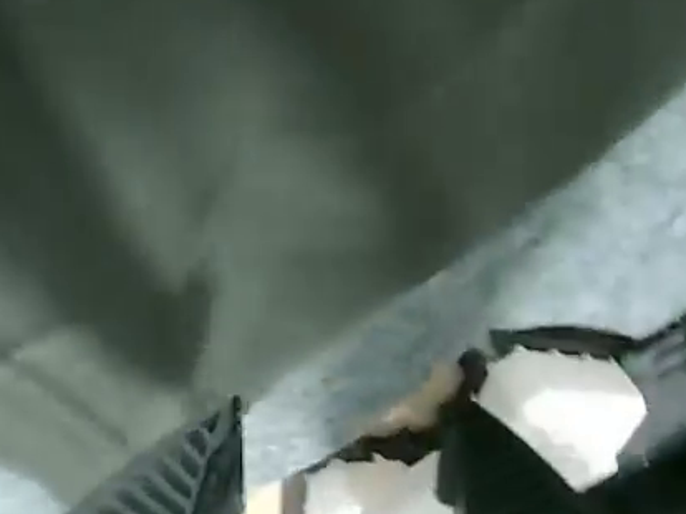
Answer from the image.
[request] Let me know the depth of the spot at (375, 55). I need it in centimeters. Roughly is fine. Leave out the unit.
[reply] 11
[request] Distance from the spot at (302, 340) to the spot at (110, 403)? I need it in centimeters. Roughly is fine. Leave out the unit.
[reply] 4
[request] Tell me the distance between the spot at (426, 272) and the spot at (541, 85). I need it in centimeters. Roughly is fine. Leave out the unit.
[reply] 4
[request] Distance of the spot at (110, 403) from the lens? I need it in centimeters. Roughly is fine. Leave out the unit.
[reply] 13
[request] What distance separates the spot at (541, 85) from the camera? I need it in centimeters. Roughly is fine. Leave out the unit.
[reply] 12
[request] Report the depth value at the spot at (521, 339). I need it in centimeters. Roughly is fine. Leave out the unit.
[reply] 17
[request] How far from the camera would you say the spot at (302, 340) is? I need it in centimeters. Roughly is fine. Leave out the unit.
[reply] 14
[request] the camera and the spot at (212, 468) less than 24 cm apart?
[reply] Yes
